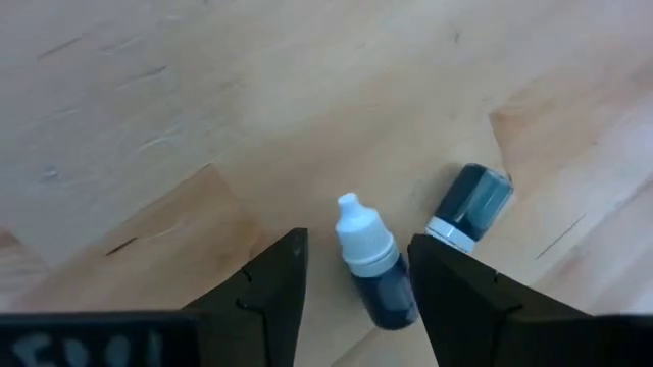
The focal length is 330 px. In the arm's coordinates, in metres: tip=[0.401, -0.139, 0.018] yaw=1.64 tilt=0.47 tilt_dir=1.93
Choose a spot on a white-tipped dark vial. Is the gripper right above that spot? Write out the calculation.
White-tipped dark vial: at (372, 270)
Spot straight below the gripper: (359, 245)
Offset right in the picture: about -0.001 m
Offset up in the picture: about -0.004 m
Picture right, in the arm's axes = (cos(yaw), sin(yaw)) = (cos(1.64), sin(1.64)) = (-0.069, 0.998)
Picture up, in the arm's axes = (-sin(yaw), cos(yaw)) = (-0.998, -0.069)
Move = offset right * picture right + offset up * picture up = -0.001 * (-0.069, 0.998) + (-0.004) * (-0.998, -0.069) = (0.004, -0.001) m
Goal = tip + move = (0.401, -0.139) + (0.004, -0.001) = (0.405, -0.140) m
Distance to move = sqrt(0.004^2 + (-0.001)^2) = 0.004 m
Lined up (within 0.02 m)? 0.004 < 0.02, so yes
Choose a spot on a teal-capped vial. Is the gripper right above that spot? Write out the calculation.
Teal-capped vial: at (469, 204)
Spot straight below the gripper: (359, 245)
Offset right in the picture: about 0.038 m
Offset up in the picture: about 0.012 m
Picture right, in the arm's axes = (cos(yaw), sin(yaw)) = (cos(1.64), sin(1.64)) = (-0.069, 0.998)
Picture up, in the arm's axes = (-sin(yaw), cos(yaw)) = (-0.998, -0.069)
Move = offset right * picture right + offset up * picture up = 0.038 * (-0.069, 0.998) + 0.012 * (-0.998, -0.069) = (-0.015, 0.037) m
Goal = tip + move = (0.401, -0.139) + (-0.015, 0.037) = (0.386, -0.102) m
Distance to move = sqrt((-0.015)^2 + 0.037^2) = 0.040 m
Lined up (within 0.02 m)? 0.040 >= 0.02, so no
